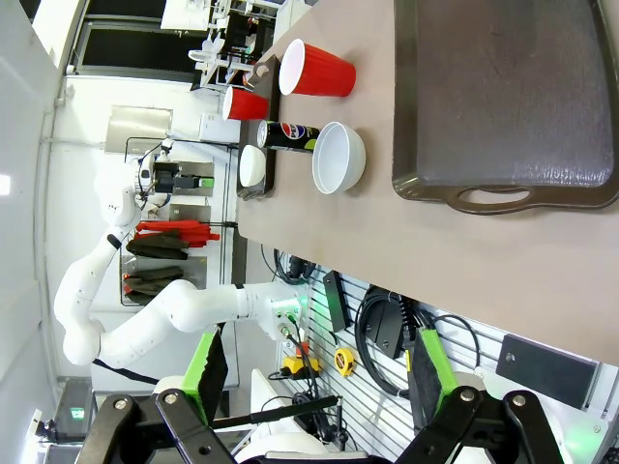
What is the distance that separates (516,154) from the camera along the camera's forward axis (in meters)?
0.293

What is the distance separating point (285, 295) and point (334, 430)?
1.352 ft

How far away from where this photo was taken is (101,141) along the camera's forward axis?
3269mm

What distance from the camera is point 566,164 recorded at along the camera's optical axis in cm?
24.6

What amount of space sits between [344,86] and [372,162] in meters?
0.154

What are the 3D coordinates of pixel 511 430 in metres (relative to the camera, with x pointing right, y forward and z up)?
(0.058, 0.082, -0.057)

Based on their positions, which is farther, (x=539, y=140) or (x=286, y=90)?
(x=286, y=90)

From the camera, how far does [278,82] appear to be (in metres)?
0.873

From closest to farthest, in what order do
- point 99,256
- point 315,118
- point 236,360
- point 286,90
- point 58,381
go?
point 286,90
point 315,118
point 99,256
point 58,381
point 236,360

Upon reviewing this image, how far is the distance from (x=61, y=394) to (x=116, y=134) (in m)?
3.338

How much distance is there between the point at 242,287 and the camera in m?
1.033

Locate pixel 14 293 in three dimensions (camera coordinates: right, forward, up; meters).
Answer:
(-2.701, 2.302, -0.482)

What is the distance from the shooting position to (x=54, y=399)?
3.136 m

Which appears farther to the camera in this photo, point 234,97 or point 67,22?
point 67,22

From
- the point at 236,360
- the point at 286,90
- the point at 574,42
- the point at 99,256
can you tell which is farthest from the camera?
the point at 236,360

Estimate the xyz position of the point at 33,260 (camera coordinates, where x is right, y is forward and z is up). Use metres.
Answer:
(-2.884, 2.785, -0.213)

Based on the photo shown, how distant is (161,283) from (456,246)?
4137 millimetres

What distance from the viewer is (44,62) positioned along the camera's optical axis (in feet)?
7.351

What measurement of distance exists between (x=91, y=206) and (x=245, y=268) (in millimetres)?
2053

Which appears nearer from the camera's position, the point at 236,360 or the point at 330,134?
the point at 330,134

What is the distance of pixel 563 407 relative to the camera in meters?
0.339

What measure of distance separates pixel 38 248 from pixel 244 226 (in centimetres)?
322.3

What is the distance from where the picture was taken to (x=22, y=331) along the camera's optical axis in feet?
7.970
